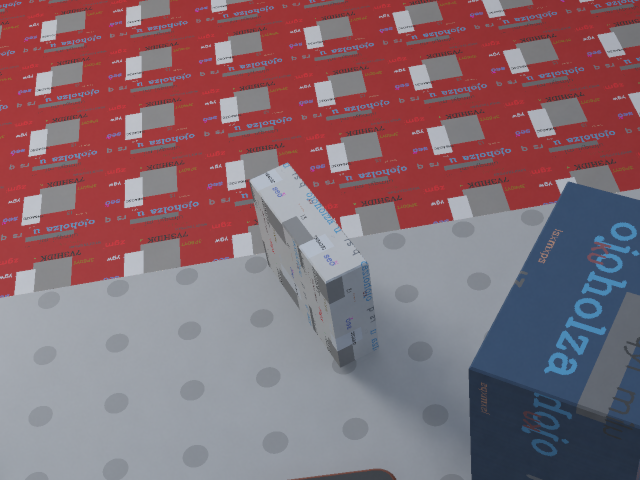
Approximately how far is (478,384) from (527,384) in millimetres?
19

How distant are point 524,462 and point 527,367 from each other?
0.048m

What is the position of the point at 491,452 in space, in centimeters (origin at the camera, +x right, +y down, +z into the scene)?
(6.4, 8.0, 39.9)

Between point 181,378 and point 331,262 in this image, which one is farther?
point 181,378

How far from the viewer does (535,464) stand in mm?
389

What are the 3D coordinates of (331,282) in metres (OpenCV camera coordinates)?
(0.006, 0.021, 0.531)

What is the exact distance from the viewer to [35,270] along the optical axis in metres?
1.921

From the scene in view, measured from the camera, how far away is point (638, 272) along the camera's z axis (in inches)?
15.21

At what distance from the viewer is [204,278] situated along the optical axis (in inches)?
25.14

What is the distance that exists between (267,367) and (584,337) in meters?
0.252

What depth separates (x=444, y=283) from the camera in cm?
61.4

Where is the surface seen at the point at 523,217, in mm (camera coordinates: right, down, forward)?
(123, -14, 642)

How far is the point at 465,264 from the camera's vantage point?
24.48 inches

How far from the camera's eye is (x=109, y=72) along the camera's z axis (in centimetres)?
230.5

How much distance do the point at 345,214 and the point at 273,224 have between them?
1.350 meters

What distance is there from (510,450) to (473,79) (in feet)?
5.953

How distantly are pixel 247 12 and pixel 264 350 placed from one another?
1897mm

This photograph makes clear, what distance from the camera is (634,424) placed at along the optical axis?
1.128ft

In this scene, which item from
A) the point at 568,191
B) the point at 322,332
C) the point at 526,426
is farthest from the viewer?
the point at 322,332

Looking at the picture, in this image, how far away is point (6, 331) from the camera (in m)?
0.628

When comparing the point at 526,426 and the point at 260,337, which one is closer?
the point at 526,426

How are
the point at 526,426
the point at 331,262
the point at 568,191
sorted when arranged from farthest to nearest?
1. the point at 331,262
2. the point at 568,191
3. the point at 526,426

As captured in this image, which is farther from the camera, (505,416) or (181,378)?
(181,378)
